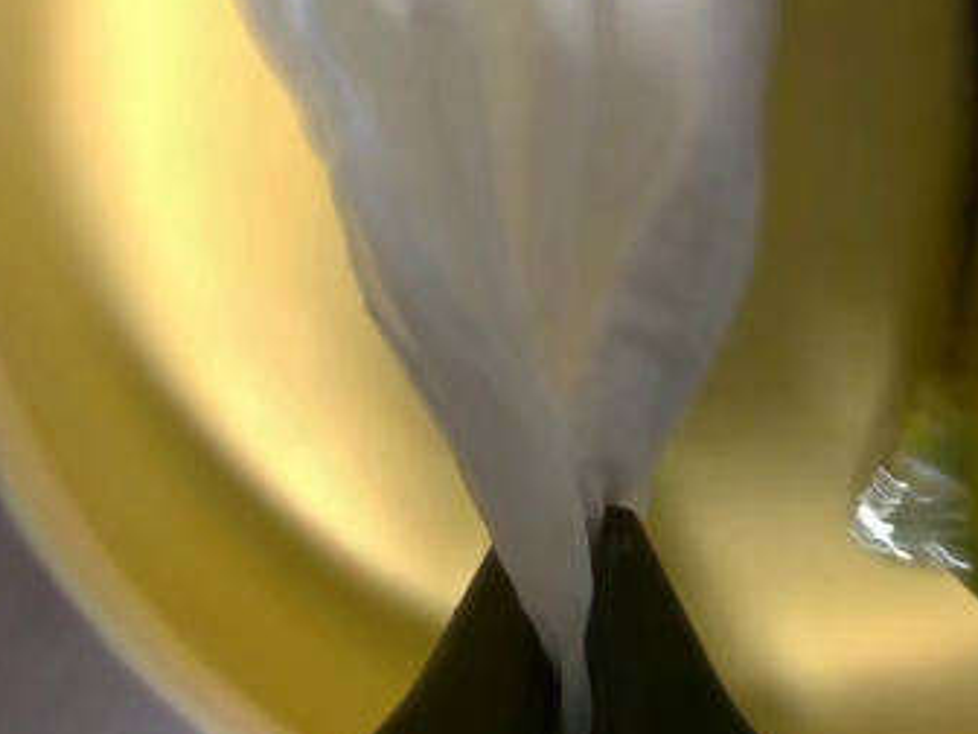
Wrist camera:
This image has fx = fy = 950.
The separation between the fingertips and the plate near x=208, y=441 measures five centimetres.
